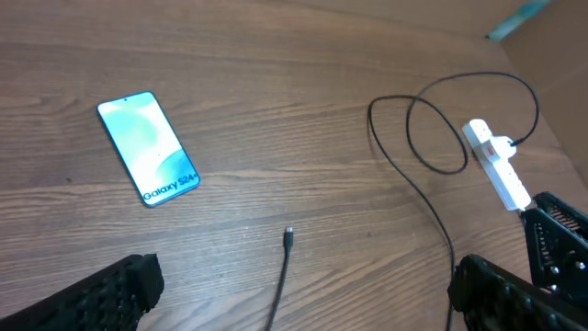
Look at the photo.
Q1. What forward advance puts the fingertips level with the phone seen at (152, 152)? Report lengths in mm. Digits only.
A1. 286

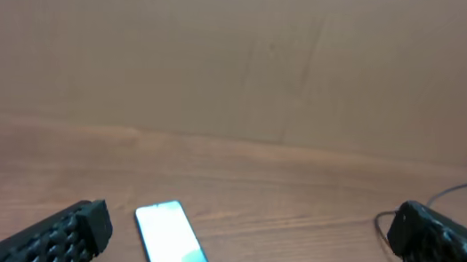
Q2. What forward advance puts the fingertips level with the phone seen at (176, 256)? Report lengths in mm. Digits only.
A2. 201

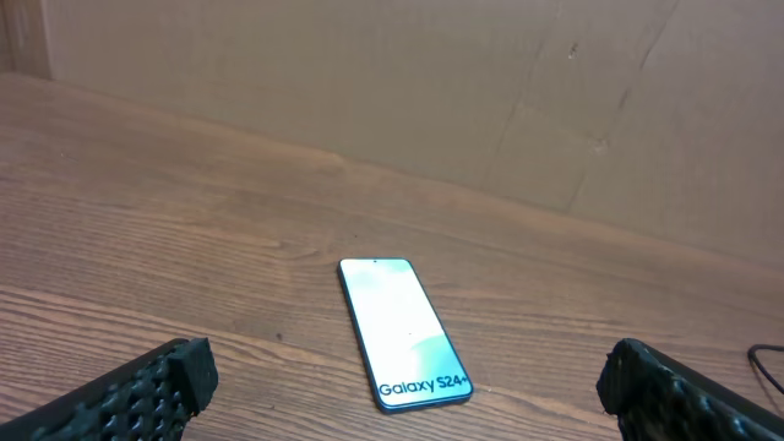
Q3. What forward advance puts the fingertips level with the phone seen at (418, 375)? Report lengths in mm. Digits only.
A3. 141

